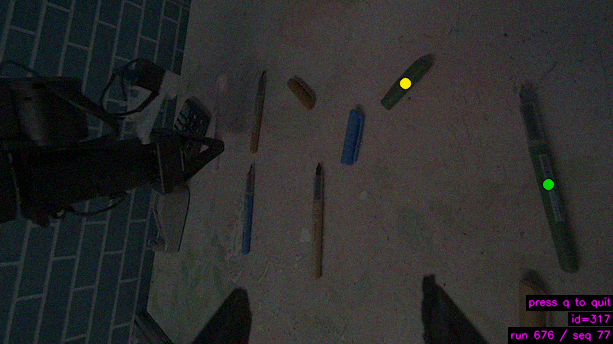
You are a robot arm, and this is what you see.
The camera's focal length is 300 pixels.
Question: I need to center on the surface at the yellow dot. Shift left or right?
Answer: The surface at the yellow dot? right.

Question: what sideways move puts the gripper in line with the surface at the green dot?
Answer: Roughly 15.2 cm to the right for the surface at the green dot.

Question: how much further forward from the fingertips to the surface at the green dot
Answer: Roughly 10.6 cm.

